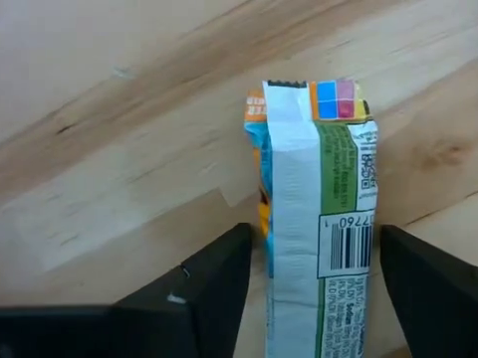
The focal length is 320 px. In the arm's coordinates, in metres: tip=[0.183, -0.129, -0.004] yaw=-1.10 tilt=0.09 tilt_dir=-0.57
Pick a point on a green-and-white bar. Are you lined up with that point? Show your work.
Green-and-white bar: pixel (319, 200)
Where the gripper would land: (316, 238)
Error right in the image ~ -0.002 m
Error up in the image ~ 0.020 m
Image right, in the arm's axes = (cos(yaw), sin(yaw)) = (cos(-1.10), sin(-1.10)) = (0.454, -0.891)
Image up, in the arm's axes = (-sin(yaw), cos(yaw)) = (0.891, 0.454)
Move = error right * image right + error up * image up = -0.002 * (0.454, -0.891) + 0.020 * (0.891, 0.454) = (0.017, 0.011) m
Target = tip + move = (0.183, -0.129) + (0.017, 0.011) = (0.200, -0.118) m
Length of the move = sqrt(0.017**2 + 0.011**2) = 0.02025 m
Lined up (within 0.02 m)? 0.02025 >= 0.02, so no
